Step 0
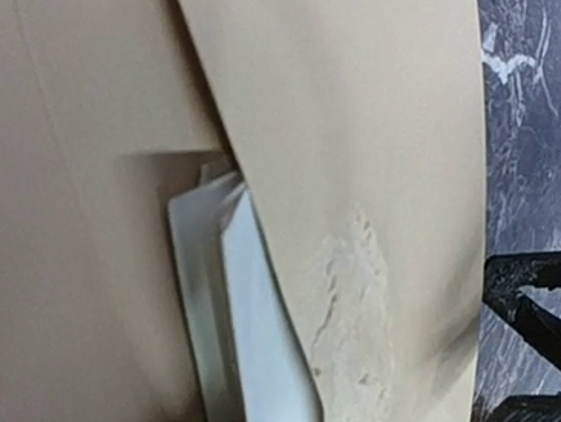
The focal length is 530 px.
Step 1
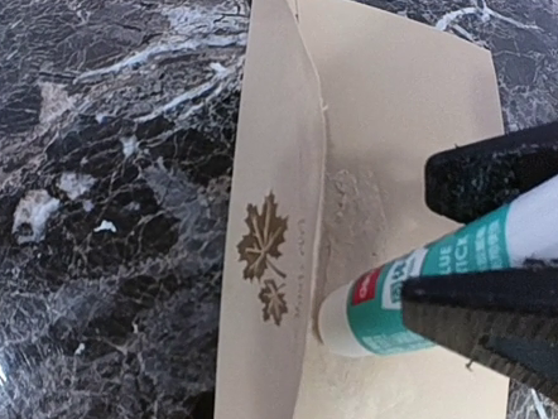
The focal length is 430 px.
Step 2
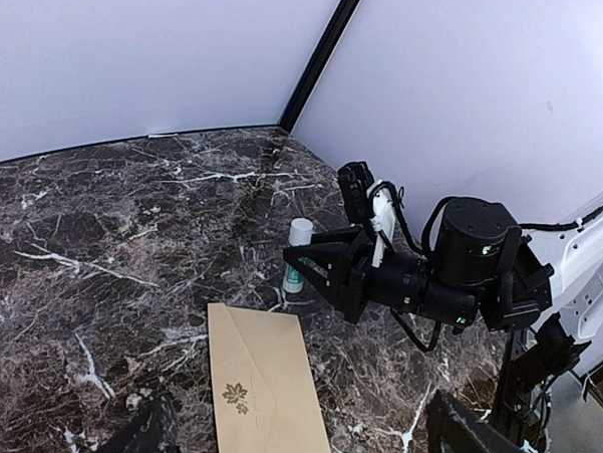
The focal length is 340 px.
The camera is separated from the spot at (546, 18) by 18.7 inches.
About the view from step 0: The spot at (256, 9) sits 3.0 inches from the camera.
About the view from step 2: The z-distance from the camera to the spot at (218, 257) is 16.5 inches.
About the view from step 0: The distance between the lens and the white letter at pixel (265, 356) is 3.6 inches.
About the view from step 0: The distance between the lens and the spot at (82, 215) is 2.4 inches.
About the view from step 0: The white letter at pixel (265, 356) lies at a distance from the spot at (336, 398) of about 1.3 inches.
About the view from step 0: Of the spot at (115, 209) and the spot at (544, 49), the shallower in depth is the spot at (115, 209).
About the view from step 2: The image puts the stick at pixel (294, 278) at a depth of 15.3 inches.
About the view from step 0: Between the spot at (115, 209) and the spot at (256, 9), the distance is 1.5 inches.
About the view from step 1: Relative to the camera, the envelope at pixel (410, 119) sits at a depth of 6.0 inches.
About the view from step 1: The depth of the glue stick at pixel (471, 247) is 2.8 inches.
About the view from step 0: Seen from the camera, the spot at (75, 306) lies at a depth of 2.5 inches.
